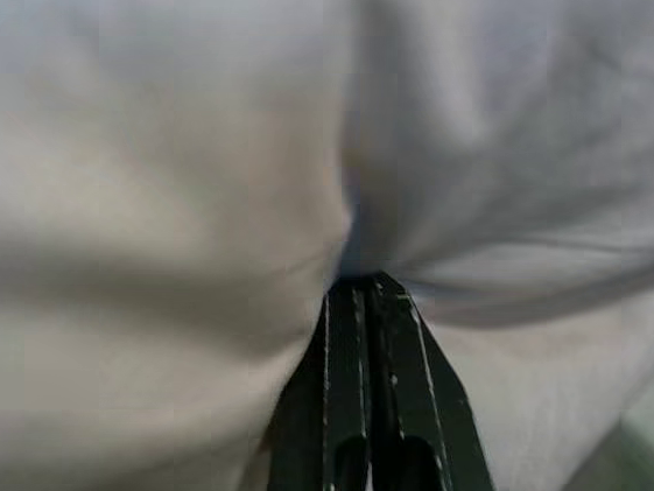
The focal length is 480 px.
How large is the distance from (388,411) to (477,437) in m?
0.012

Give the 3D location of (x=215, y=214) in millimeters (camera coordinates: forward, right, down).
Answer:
(63, -15, -4)

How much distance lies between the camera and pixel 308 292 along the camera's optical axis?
74 millimetres

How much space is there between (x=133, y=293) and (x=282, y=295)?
2.1cm

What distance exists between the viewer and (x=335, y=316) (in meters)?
0.074

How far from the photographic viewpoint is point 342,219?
0.242 ft

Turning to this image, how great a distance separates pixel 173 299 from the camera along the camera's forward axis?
0.065 metres

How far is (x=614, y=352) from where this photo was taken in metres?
0.128

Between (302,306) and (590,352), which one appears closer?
(302,306)

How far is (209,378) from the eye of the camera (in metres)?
0.069

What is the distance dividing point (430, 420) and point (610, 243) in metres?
0.067

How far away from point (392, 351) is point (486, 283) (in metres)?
0.040

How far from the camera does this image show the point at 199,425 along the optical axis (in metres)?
0.068

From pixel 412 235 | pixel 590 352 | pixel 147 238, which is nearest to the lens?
pixel 147 238

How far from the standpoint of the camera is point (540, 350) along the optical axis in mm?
121

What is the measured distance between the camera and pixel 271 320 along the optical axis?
7.2cm

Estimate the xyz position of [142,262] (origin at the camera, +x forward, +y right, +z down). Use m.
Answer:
(0.062, -0.024, 0.002)

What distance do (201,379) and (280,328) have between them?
0.045 ft

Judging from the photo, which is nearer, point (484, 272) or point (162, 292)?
point (162, 292)

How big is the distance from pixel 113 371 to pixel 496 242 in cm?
7.3

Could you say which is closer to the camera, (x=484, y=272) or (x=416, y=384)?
(x=416, y=384)

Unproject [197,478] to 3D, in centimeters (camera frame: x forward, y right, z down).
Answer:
(7.1, -2.0, 3.5)

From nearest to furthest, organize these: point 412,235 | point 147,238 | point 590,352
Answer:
point 147,238, point 412,235, point 590,352
